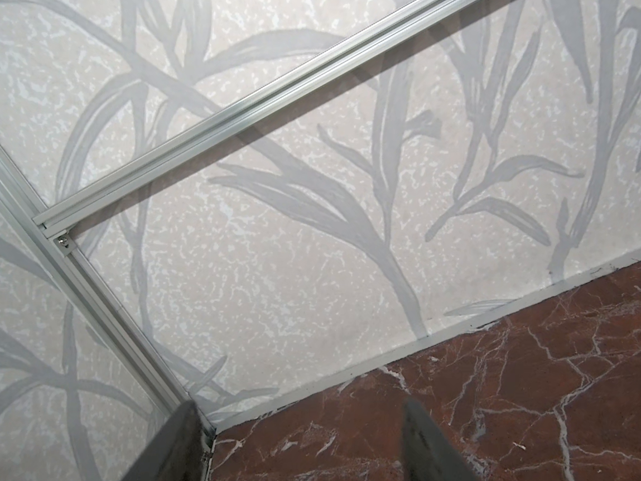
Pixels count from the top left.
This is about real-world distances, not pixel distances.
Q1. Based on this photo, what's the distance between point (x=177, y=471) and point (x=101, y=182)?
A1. ~439 mm.

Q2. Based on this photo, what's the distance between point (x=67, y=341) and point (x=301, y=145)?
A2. ~385 mm.

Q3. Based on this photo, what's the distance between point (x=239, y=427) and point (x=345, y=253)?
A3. ~305 mm.

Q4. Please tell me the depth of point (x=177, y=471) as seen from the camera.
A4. ~79 mm.

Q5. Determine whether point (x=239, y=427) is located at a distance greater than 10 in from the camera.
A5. Yes.

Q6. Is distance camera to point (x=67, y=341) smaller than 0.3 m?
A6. No.

